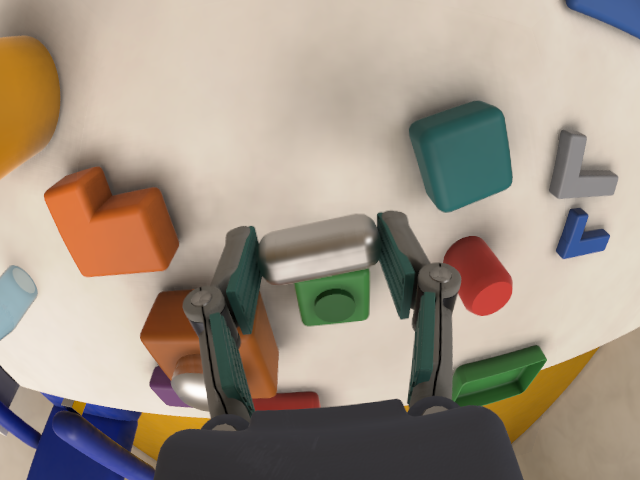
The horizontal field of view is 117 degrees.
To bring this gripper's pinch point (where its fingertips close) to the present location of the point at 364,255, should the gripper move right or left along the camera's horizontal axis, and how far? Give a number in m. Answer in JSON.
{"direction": "right", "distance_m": 0.018}

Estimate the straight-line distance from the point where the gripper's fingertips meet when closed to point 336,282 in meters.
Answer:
0.08

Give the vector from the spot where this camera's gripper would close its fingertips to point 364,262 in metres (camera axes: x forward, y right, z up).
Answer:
(-0.009, 0.019, -0.002)

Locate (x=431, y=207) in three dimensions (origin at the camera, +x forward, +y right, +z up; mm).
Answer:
(227, 85, 25)

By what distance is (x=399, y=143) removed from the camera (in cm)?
19.8

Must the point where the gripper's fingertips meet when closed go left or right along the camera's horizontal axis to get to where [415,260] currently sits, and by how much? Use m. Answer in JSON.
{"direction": "right", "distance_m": 0.034}

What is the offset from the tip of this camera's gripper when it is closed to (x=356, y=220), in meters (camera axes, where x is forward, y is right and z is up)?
(-0.008, 0.015, 0.015)

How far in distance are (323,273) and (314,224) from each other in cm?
2.1

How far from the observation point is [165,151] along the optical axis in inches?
7.54

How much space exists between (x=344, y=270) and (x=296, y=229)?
0.087ft

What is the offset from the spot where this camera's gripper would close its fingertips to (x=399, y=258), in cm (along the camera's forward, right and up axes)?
(-2.6, 2.9, 0.0)

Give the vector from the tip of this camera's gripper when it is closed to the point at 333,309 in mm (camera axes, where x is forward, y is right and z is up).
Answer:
(86, 10, -43)

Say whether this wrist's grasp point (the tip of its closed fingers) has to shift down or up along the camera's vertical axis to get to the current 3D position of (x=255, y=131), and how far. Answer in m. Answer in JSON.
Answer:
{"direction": "up", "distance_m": 0.076}

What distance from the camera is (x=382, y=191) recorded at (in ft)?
0.71

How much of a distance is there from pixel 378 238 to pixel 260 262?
50mm

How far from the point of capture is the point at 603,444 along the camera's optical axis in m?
1.63

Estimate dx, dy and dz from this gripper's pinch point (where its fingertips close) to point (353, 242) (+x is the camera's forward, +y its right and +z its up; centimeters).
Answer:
(-1.3, 1.4, 0.6)

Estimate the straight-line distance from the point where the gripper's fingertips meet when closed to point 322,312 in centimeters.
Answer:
9.9

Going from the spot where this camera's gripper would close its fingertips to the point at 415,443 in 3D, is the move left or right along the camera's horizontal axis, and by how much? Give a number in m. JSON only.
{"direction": "right", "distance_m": 0.017}

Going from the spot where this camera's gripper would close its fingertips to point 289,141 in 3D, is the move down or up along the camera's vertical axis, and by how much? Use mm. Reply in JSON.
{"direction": "up", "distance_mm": 71}
